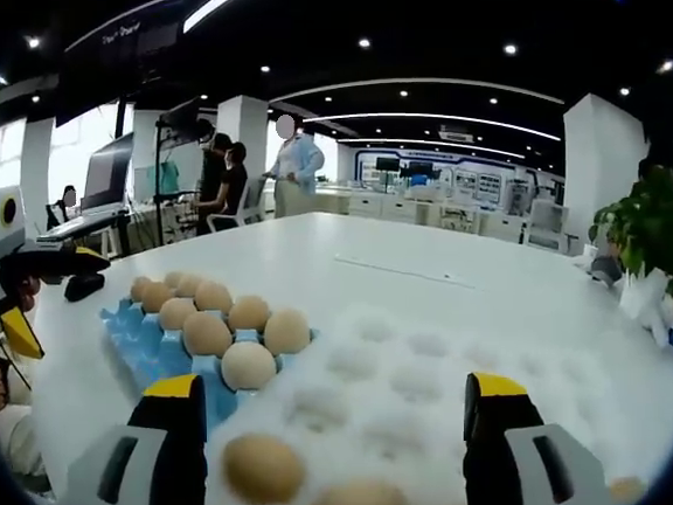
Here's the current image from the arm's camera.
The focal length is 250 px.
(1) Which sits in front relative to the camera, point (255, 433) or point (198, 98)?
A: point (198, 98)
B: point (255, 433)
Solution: B
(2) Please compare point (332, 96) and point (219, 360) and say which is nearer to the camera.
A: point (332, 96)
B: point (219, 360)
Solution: B
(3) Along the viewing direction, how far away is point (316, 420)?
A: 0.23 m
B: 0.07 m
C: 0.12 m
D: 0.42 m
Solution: C
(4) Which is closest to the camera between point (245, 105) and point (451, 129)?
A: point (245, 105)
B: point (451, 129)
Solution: A
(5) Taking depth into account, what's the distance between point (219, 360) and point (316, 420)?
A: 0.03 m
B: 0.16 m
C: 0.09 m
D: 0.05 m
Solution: C
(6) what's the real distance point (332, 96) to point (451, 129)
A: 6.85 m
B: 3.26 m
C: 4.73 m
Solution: B
